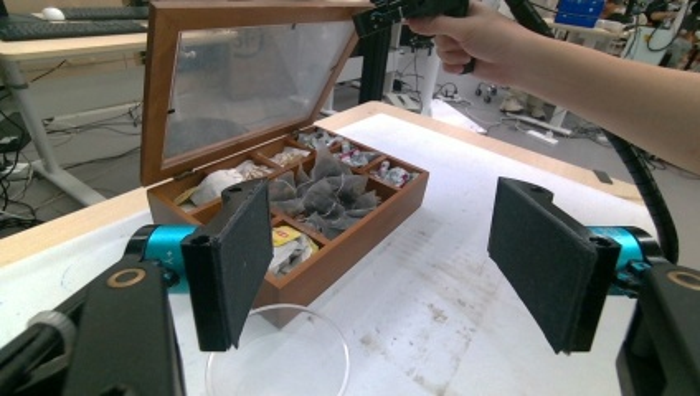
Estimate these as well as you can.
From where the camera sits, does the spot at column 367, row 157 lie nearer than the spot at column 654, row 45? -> yes
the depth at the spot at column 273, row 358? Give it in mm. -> 276
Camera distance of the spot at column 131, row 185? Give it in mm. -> 1627
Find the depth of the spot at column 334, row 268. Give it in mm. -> 334
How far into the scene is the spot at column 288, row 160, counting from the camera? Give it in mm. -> 448
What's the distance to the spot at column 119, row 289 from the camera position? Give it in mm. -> 63
